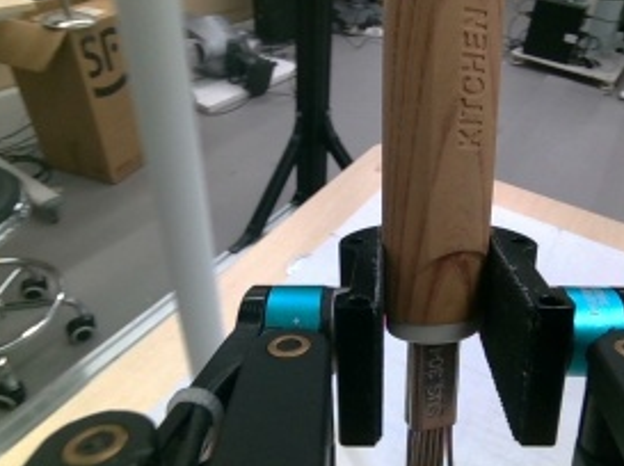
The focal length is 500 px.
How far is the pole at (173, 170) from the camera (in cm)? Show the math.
Actual size ≈ 1.9 cm
Edge pixels: (148, 175), (202, 166)
Size in the image = √((202 - 148)² + (175 - 166)²) = 55 px
Depth = focal length × actual size / size in the image = 500 × 1.9 / 55 = 17.3 cm
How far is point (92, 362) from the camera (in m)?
1.172
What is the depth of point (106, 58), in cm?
152.7
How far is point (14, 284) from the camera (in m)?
1.279
